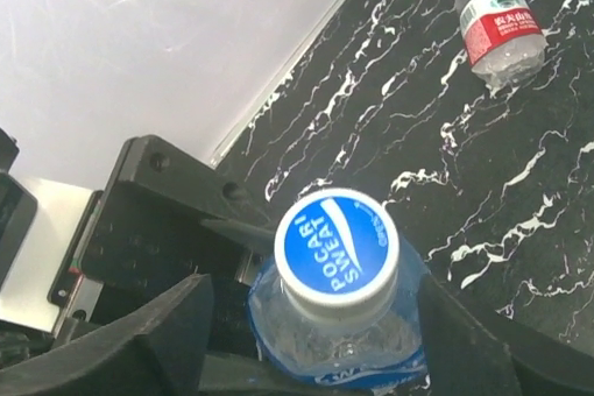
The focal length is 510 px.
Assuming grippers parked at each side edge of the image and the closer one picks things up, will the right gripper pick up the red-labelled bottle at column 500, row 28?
yes
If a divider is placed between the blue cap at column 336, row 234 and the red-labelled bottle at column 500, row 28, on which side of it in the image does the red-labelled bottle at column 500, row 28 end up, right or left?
right
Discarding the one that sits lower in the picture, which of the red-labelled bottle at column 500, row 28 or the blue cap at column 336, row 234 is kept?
the red-labelled bottle
